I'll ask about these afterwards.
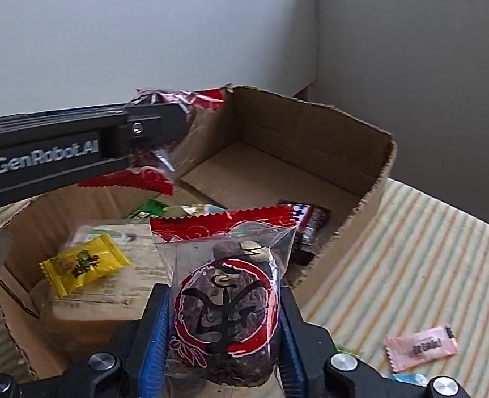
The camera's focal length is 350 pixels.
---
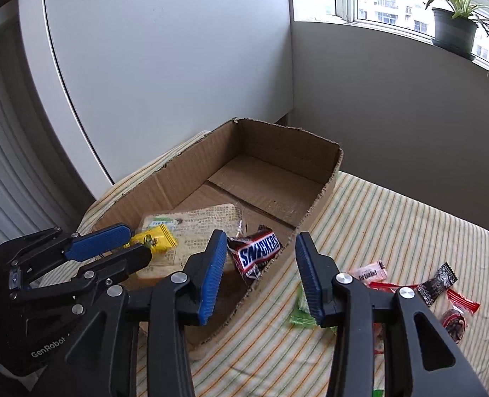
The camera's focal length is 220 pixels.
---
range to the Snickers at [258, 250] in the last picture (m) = 0.16
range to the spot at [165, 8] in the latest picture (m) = 0.23
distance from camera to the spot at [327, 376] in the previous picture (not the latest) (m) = 0.08
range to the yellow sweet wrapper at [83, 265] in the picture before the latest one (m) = 0.17
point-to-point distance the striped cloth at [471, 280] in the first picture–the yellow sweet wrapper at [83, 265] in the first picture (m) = 0.25
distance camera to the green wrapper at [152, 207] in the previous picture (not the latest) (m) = 0.28
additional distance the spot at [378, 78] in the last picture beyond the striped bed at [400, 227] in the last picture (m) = 0.24
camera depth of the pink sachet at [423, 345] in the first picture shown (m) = 0.18
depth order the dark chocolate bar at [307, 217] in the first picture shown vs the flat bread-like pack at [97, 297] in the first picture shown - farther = dark chocolate bar
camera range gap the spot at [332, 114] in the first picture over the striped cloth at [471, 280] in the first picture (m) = 0.05
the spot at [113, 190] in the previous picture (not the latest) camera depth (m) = 0.25
